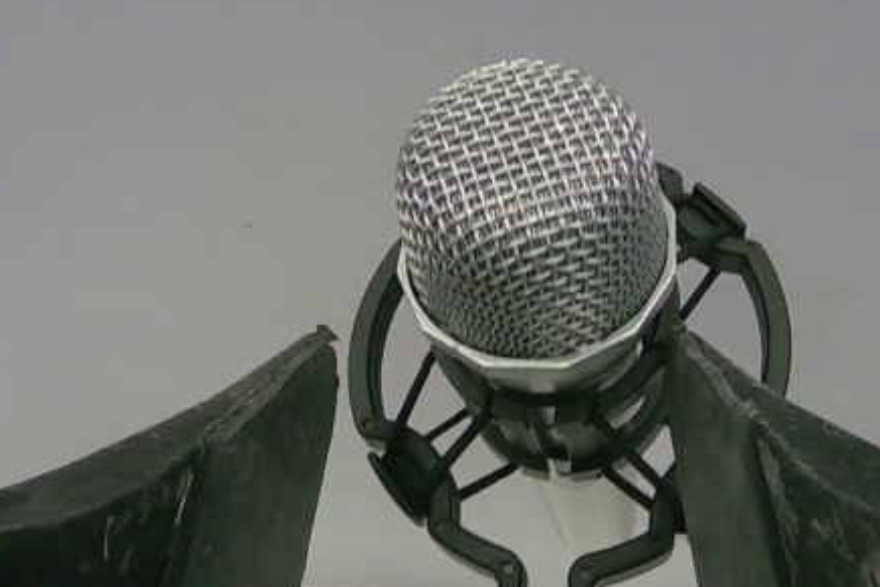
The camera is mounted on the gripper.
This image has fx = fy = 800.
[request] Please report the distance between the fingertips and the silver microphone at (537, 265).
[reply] 4.4 cm.
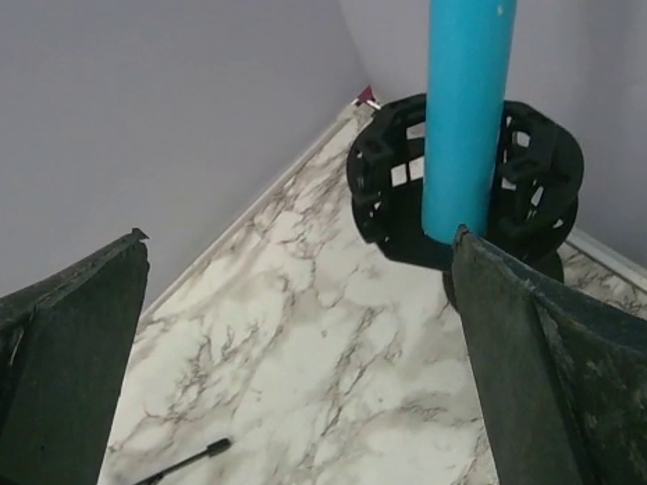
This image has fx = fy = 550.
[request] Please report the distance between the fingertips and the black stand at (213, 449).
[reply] 44.3 cm.
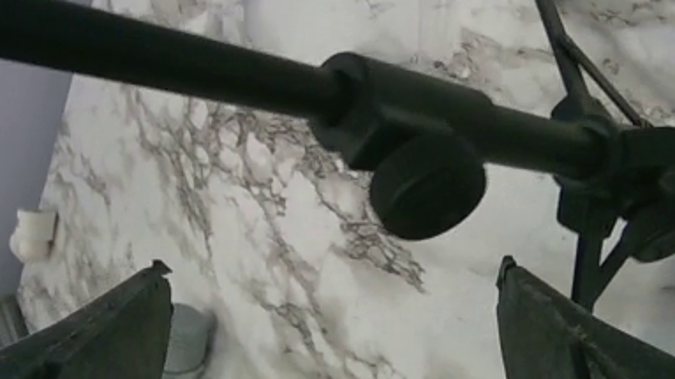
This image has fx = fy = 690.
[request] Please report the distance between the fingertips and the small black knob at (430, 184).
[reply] 3.9 cm.
